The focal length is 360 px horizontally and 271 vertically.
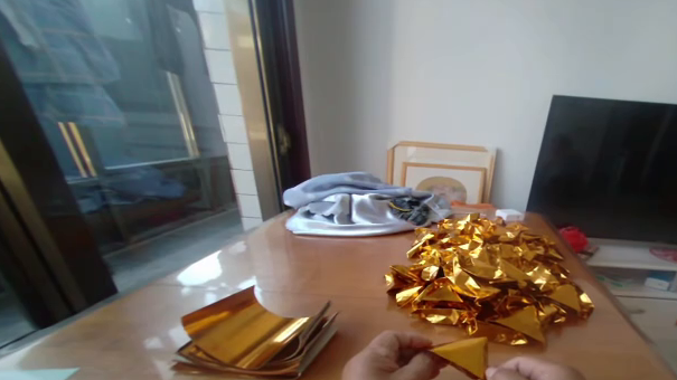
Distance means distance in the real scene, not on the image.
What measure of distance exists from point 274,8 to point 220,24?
190 mm

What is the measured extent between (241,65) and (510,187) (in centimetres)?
113.5

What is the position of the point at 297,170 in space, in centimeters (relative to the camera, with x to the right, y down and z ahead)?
(-14.0, -9.1, 162.5)

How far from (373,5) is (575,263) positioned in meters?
1.433

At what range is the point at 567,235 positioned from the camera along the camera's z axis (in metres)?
1.194

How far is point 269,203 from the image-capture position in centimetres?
167.5

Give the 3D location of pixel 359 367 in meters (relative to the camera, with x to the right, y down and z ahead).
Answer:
(0.014, 0.203, 0.288)

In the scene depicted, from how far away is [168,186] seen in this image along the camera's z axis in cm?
144.5

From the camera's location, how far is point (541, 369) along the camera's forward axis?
247 mm

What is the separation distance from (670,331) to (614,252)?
558 millimetres

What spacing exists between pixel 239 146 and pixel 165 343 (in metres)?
1.247

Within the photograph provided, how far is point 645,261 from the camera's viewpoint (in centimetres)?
110.3

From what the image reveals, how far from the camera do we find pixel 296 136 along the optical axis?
1556mm

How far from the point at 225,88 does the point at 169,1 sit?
4.402 feet

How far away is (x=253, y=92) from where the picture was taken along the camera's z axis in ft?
4.897

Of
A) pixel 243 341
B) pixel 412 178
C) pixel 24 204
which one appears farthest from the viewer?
pixel 412 178

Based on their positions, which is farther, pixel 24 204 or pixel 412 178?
pixel 412 178

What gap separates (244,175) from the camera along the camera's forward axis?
5.597 ft

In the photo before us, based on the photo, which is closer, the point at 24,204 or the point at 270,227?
the point at 24,204

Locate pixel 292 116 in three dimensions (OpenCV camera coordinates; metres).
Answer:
(-0.141, -0.344, 1.543)

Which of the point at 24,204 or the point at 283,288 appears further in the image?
the point at 283,288

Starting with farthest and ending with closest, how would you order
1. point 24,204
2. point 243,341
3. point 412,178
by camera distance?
point 412,178 → point 24,204 → point 243,341

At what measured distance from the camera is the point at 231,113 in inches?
64.21
